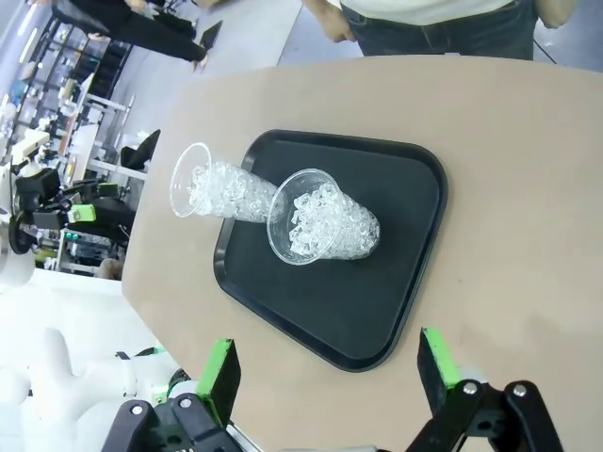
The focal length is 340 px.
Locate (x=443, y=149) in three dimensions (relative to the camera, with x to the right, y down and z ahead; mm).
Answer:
(163, -96, 343)

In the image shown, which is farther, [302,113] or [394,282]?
[302,113]

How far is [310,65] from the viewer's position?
529 mm

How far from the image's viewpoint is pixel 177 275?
2.402 feet

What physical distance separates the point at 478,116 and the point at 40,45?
5.316 metres

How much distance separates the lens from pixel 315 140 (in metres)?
0.490

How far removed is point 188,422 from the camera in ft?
0.279

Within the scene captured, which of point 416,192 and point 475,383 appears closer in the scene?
point 475,383

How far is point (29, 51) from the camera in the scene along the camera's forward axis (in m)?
3.140

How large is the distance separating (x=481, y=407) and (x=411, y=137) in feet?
1.138

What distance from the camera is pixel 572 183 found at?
236mm

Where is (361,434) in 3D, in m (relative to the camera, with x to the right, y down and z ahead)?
(0.081, 0.238, 0.362)

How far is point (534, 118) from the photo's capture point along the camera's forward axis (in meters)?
0.266

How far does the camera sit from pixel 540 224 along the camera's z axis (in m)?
0.258

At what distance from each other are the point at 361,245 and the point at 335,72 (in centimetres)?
29.2

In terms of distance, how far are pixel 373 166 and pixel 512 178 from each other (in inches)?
6.81

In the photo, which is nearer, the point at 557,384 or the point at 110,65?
the point at 557,384

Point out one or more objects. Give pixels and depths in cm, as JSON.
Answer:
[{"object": "cups", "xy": [325, 226], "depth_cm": 30.9}]
